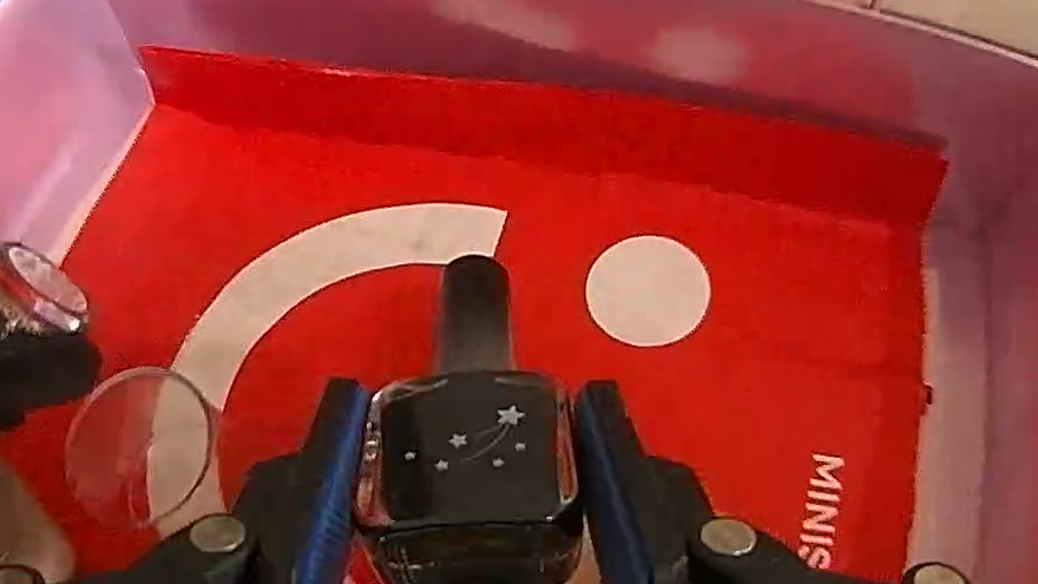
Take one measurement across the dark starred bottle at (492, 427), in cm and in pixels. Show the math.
Real size ≈ 3.2 cm
Opposite edges: (367, 427), (572, 427)
Apparent size = 572 - 367 = 205 px
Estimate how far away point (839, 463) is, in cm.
15.0
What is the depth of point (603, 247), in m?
0.194
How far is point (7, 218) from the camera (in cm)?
21.6
